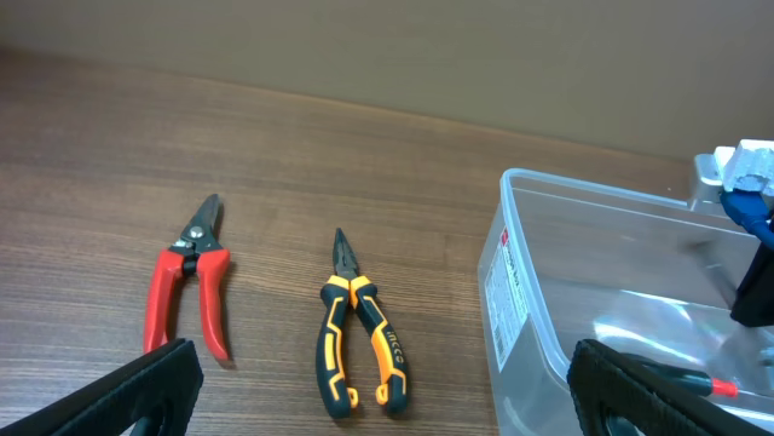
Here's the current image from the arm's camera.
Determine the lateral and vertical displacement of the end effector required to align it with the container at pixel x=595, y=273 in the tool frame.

Right by 188 mm, down by 127 mm

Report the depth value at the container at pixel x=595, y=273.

353 mm

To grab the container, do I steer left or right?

Right

